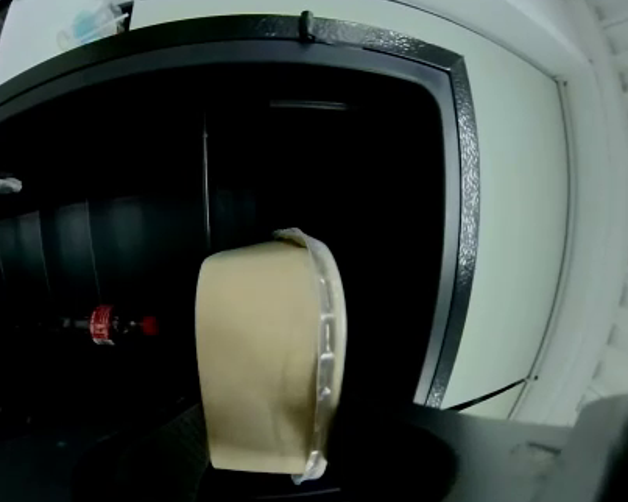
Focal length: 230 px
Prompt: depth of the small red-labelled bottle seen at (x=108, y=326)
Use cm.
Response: The camera is 22.6 cm from the small red-labelled bottle seen at (x=108, y=326).

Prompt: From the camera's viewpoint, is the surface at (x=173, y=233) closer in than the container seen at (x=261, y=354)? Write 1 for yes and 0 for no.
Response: 0

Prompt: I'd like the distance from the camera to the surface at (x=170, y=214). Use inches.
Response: The surface at (x=170, y=214) sits about 13.8 in away.

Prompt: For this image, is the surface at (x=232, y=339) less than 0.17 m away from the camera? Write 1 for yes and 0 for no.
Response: 1

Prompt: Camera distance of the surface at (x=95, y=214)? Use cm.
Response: 31.1 cm or so.

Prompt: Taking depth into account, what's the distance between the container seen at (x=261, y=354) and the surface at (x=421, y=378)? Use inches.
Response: roughly 5.4 in

